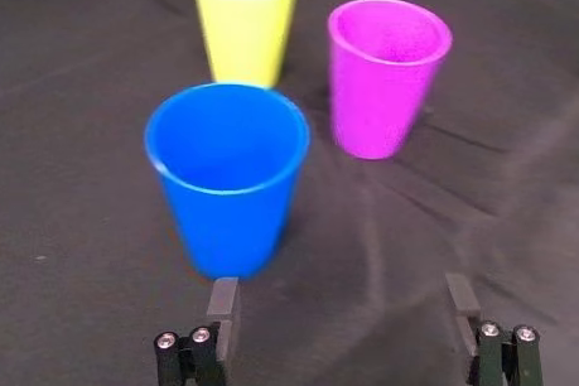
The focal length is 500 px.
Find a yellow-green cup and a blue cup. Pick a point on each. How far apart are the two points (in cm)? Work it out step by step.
Yellow-green cup: pixel (246, 13), depth ≈ 28.6 cm
Blue cup: pixel (227, 172), depth ≈ 26.1 cm
Difference in the image plane ≈ 9.0 cm
Depth difference = 28.6 - 26.1 = 2.5 cm
Distance = sqrt(difference in the image plane^2 + depth difference^2) = sqrt(9.0^2 + 2.5^2) = 9.3 cm
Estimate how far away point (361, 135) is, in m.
0.29
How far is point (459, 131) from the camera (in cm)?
34.0
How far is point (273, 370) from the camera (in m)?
0.22
